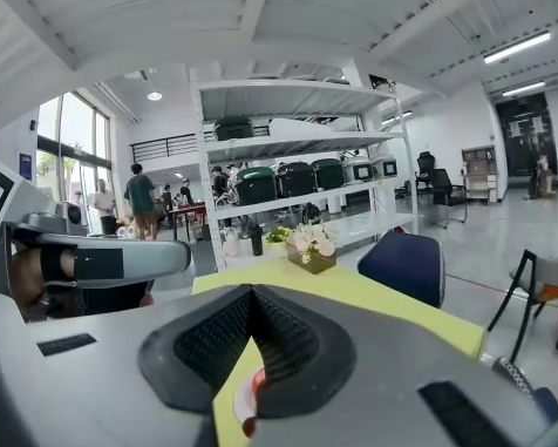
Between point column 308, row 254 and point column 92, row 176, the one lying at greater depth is point column 92, row 176.
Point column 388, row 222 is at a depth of 1.7 meters.
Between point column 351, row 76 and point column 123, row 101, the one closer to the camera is point column 351, row 76.
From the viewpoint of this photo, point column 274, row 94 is 1.2 meters away.
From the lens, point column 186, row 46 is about 1.1 meters away.
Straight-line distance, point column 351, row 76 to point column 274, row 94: 1.6 meters.
